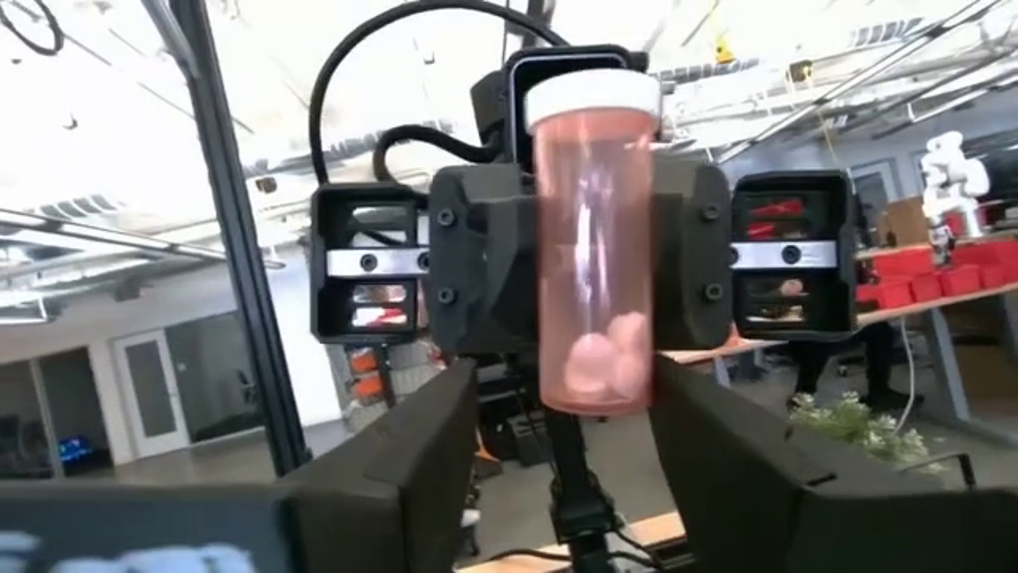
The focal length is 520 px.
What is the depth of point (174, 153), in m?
3.664
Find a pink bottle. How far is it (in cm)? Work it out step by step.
Location: (595, 105)
Edges: (593, 70), (593, 414)
Size in the image = 414 − 70 = 344 px
Physical size ≈ 6.7 cm
Distance from the camera = focal length × physical size / size in the image = 520 × 6.7 / 344 = 10.1 cm
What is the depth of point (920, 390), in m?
3.064
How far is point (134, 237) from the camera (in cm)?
431.9
